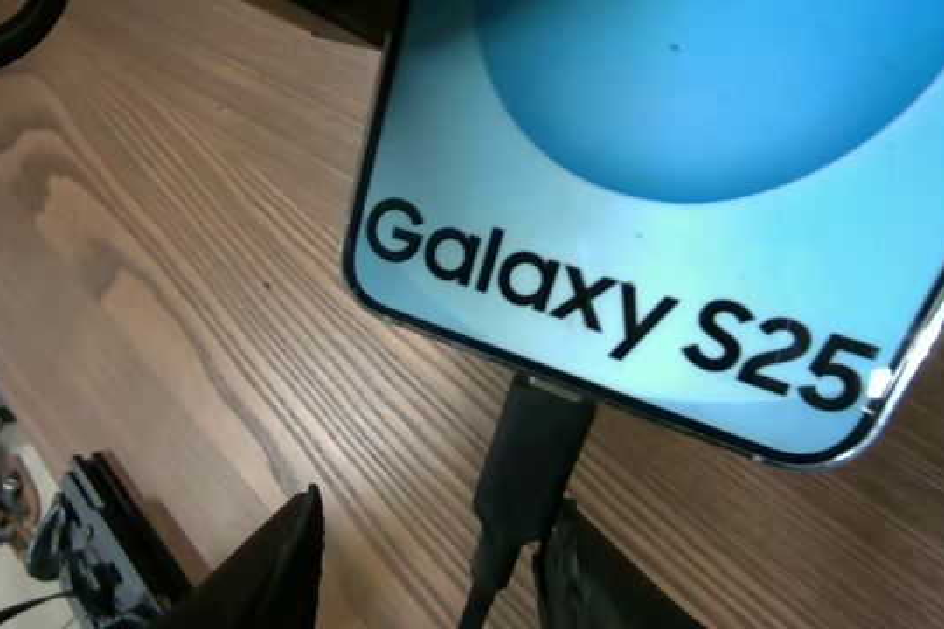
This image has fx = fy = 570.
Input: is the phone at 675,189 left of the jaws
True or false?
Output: false
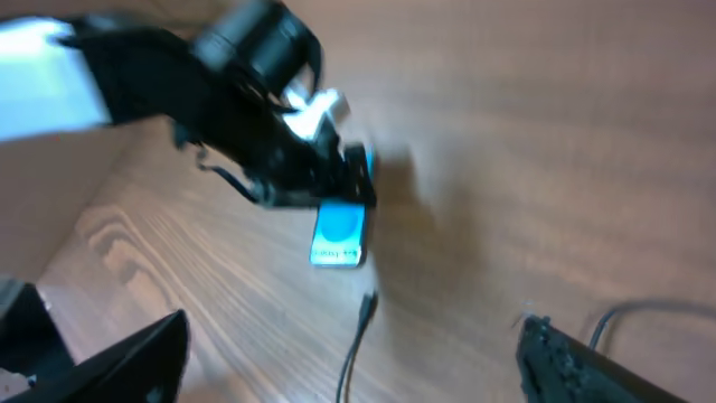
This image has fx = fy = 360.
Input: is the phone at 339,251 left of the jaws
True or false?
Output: true
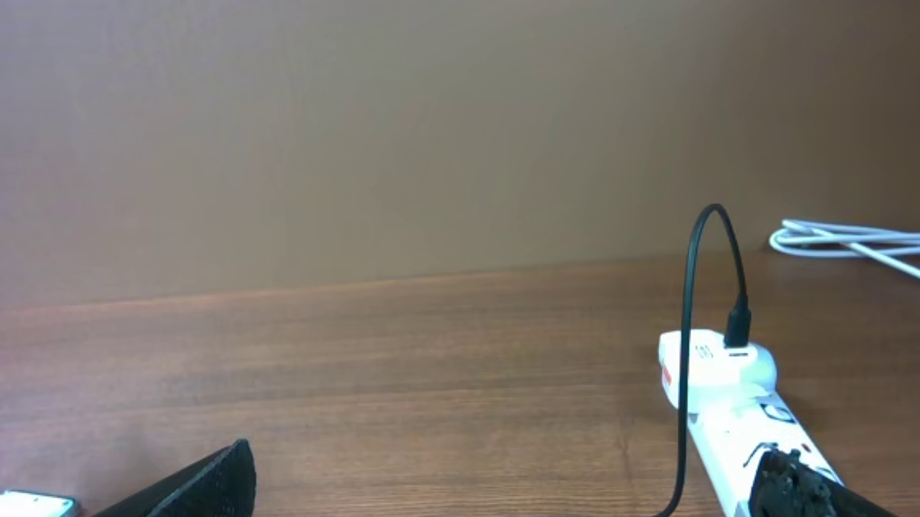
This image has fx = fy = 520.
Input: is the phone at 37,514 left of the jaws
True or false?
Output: true
